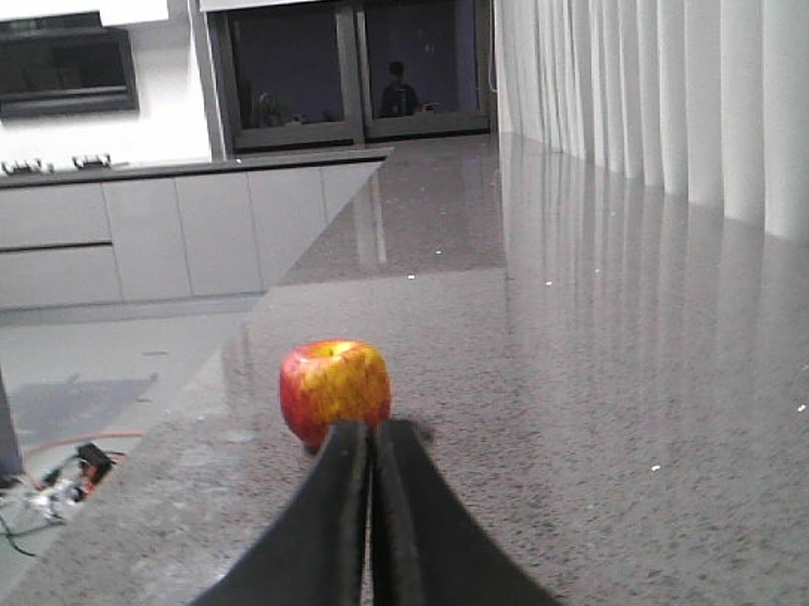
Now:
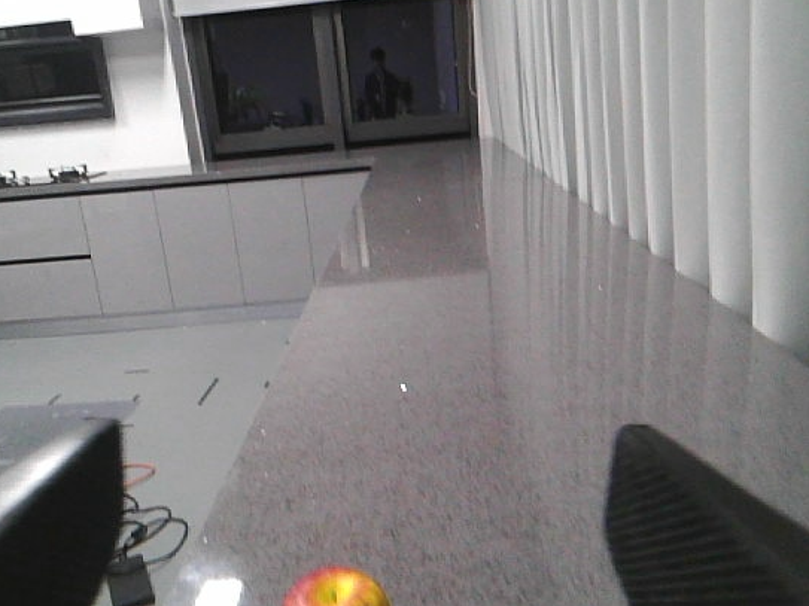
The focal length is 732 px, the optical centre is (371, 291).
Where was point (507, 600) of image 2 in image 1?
[504, 394]
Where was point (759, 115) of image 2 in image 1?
[771, 8]
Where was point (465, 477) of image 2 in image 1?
[469, 326]
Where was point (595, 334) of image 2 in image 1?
[605, 242]
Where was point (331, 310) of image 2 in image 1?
[343, 235]
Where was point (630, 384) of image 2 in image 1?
[639, 269]
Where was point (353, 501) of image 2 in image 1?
hidden
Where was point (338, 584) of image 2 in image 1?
[336, 345]
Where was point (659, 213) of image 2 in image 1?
[674, 150]
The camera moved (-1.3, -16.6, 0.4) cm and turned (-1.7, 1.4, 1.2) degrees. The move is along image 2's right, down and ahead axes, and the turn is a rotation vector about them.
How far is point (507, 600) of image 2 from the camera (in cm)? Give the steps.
In image 1: (504, 394)
Lens distortion: small
Without the rotation = (504, 394) rotated by (1.7, -1.4, -1.2) degrees = (487, 369)
Parallax in y = 369 - 600 = -231 px
Pixels from centre = 369 - 291 = 78 px
Depth = (focal length · move down - pixels from centre · move ahead) / parallax = (732 · (-16.6) - 78 · 0.4) / (-231) = (-12151.2 - 31.2) / (-231) = -12182.4 / (-231) = 52.7 cm
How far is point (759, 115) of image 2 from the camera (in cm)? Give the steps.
In image 1: (771, 8)
Lens distortion: small
Without the rotation = (771, 8) rotated by (1.7, -1.4, -1.2) degrees = (747, -22)
Parallax in y = -22 - 115 = -137 px
Pixels from centre = -22 - 291 = -313 px
Depth = (focal length · move down - pixels from centre · move ahead) / parallax = (732 · (-16.6) - (-313) · 0.4) / (-137) = (-12151.2 - (-125.2)) / (-137) = -12026 / (-137) = 87.8 cm
